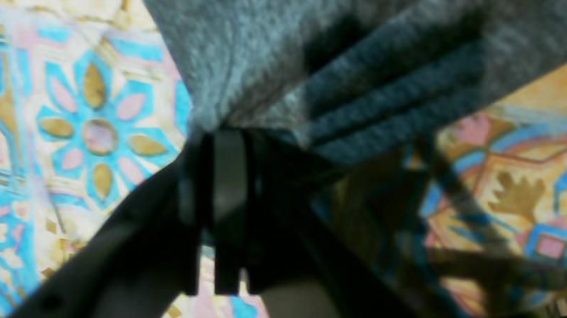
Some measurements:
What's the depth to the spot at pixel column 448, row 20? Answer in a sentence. The spot at pixel column 448, row 20 lies at roughly 12.2 cm from the camera.
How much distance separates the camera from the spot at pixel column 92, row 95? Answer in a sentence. From where the picture was taken, the spot at pixel column 92, row 95 is about 15.8 cm away.
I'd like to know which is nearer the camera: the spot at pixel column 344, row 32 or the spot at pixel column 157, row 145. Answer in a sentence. Looking at the spot at pixel column 344, row 32 and the spot at pixel column 157, row 145, what sits nearer the lens is the spot at pixel column 344, row 32.
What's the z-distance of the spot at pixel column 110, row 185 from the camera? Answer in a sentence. The scene depth at the spot at pixel column 110, row 185 is 17.1 cm.
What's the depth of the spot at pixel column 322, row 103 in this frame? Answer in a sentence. The spot at pixel column 322, row 103 sits 13.0 cm from the camera.
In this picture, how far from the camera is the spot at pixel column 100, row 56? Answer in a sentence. From the viewpoint of this photo, the spot at pixel column 100, row 56 is 15.1 cm away.
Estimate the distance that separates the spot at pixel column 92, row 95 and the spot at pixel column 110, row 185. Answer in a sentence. Measured in 3D, the distance from the spot at pixel column 92, row 95 to the spot at pixel column 110, row 185 is 4.2 cm.
